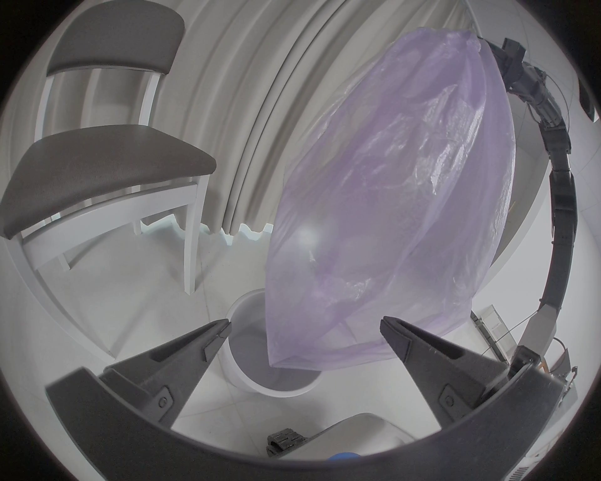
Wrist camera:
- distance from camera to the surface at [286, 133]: 62.5 cm
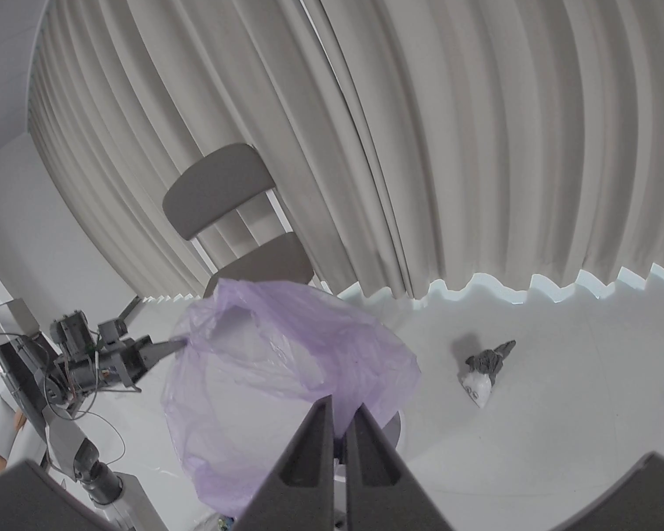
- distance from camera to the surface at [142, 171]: 99.8 cm
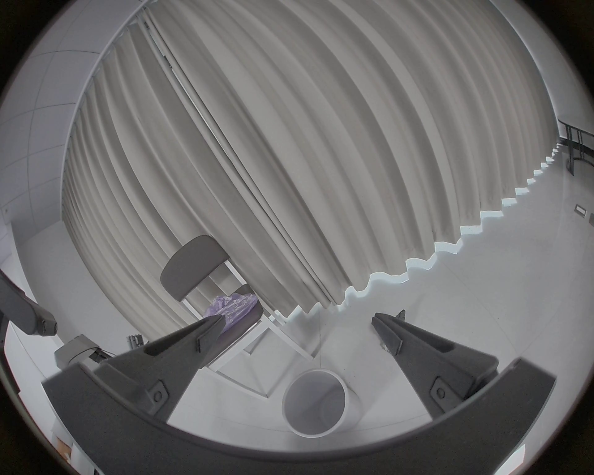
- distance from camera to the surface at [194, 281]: 75.7 cm
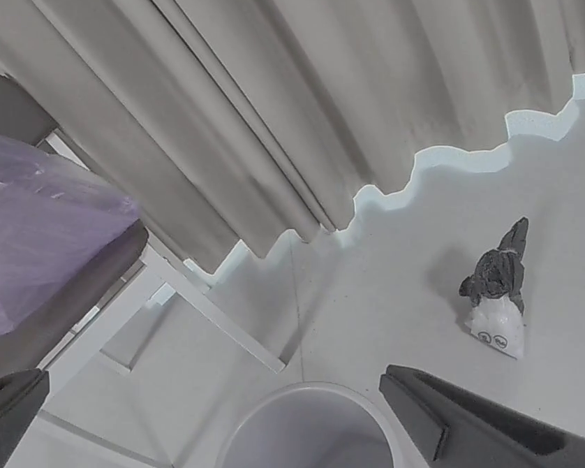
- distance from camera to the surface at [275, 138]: 71.2 cm
